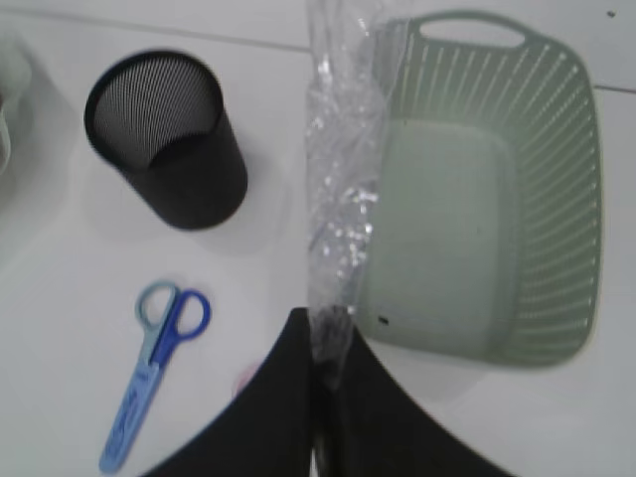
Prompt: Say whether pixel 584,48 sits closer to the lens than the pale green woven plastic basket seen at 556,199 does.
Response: no

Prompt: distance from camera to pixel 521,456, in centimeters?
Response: 31.0 cm

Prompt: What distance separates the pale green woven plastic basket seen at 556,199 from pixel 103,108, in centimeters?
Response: 29.4 cm

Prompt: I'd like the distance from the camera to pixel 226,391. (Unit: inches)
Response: 13.1 in

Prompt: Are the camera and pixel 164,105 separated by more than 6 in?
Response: yes

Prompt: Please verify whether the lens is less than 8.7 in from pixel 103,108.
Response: no

